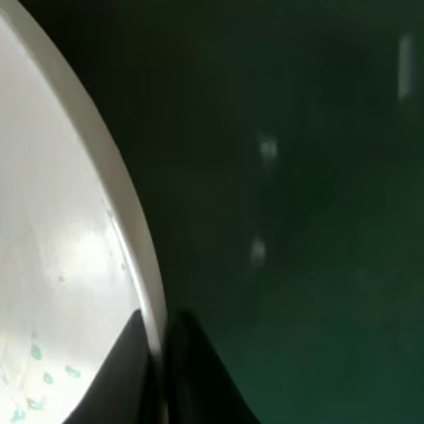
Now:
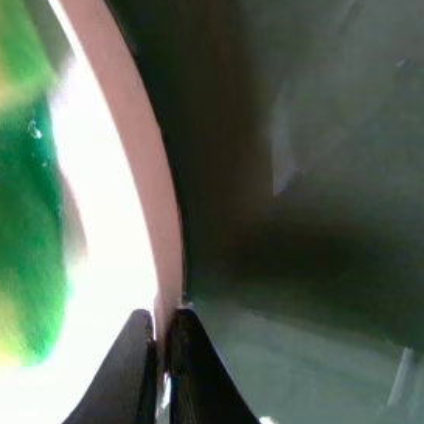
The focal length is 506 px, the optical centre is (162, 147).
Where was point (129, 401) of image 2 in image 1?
on the gripper
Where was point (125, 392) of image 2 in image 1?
on the gripper
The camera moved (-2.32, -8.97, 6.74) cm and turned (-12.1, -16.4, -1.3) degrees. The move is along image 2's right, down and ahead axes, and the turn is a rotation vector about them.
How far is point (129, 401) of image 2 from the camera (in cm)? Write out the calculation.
In image 1: it moves with the camera, so can't triangulate
Depth by eye: about 6.1 cm
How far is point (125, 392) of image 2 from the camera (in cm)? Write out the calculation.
In image 1: it moves with the camera, so can't triangulate
Depth by eye: about 6.3 cm
